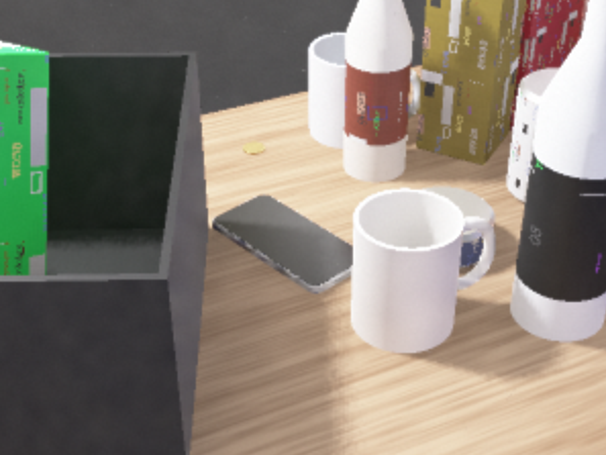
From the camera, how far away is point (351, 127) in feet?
3.331

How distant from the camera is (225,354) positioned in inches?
32.78

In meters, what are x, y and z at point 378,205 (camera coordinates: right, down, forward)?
(0.059, -0.017, 0.842)

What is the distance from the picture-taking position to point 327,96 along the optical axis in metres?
1.062

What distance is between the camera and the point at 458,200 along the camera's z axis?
945mm

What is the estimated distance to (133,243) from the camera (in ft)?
3.113

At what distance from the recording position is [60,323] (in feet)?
2.128

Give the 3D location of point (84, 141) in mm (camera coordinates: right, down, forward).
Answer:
(-183, -71, 916)

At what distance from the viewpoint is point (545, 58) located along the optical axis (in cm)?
108.9

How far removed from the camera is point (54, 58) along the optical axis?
2.863 feet

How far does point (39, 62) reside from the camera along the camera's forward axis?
70.9 cm
